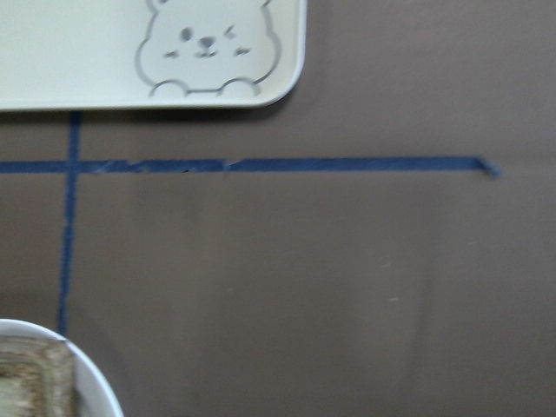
**Let me know the depth of the point at (49,166). (in centimeters)**
~32.0 cm

**Less than 60 cm between the lens and the point at (288,300)? (Y/N)**
Y

**how far away is the point at (55,16) from the camera in this shot
(in centimeters)**
~32.6 cm

**Is the point at (301,14) less than 60 cm out from the lens? (Y/N)**
Y

